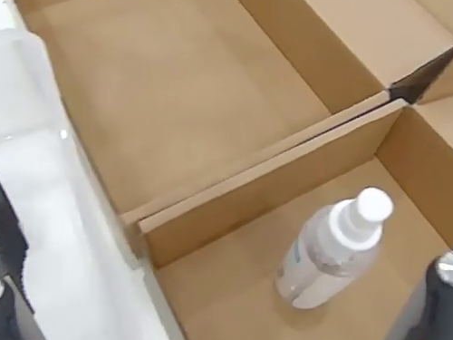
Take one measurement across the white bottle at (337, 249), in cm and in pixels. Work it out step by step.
True span ≈ 4.0 cm
Edge pixels: (312, 217), (359, 277)
Span in the image = √((359 - 312)² + (277 - 217)²) = 76 px
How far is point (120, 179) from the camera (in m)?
0.332
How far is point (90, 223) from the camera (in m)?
0.315
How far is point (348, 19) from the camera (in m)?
0.369
